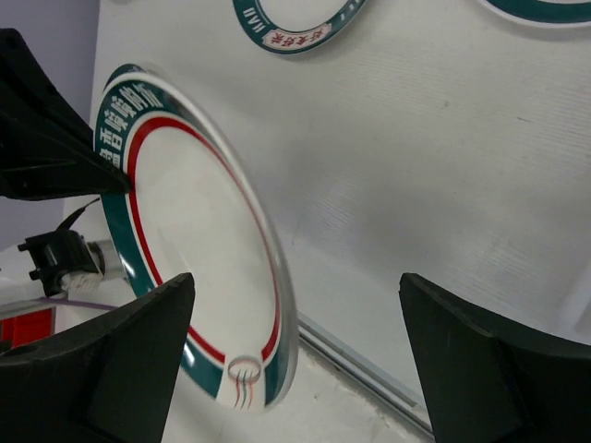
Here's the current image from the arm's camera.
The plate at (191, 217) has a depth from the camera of twenty-two centimetres.
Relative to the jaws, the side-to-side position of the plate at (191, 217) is six centimetres to the left.
